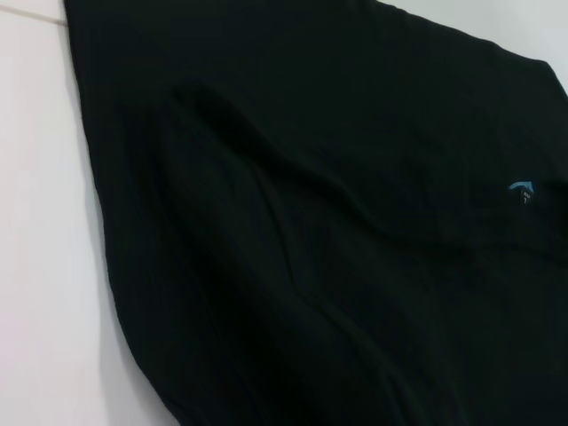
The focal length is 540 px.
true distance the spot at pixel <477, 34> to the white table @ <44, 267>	505 millimeters.
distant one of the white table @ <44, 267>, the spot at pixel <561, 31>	The spot at pixel <561, 31>.
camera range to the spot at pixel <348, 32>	420 millimeters.
